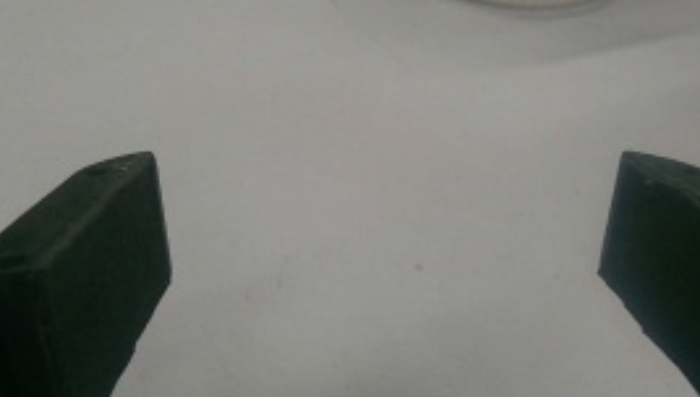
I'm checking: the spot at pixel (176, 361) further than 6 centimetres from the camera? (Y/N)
Y
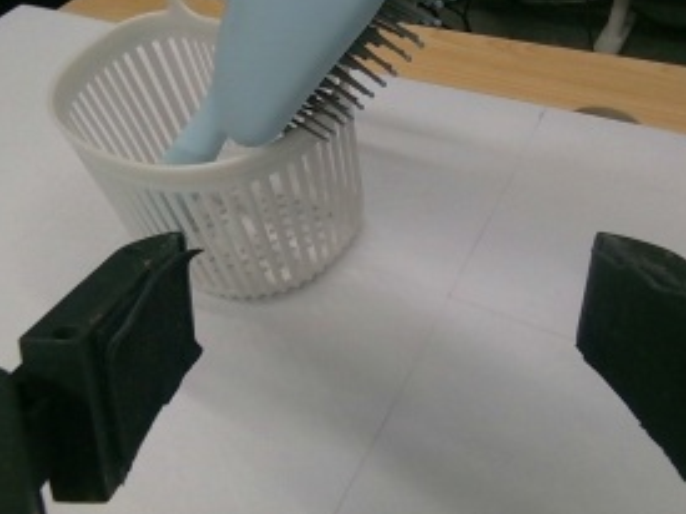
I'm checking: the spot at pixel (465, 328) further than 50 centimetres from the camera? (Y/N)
N
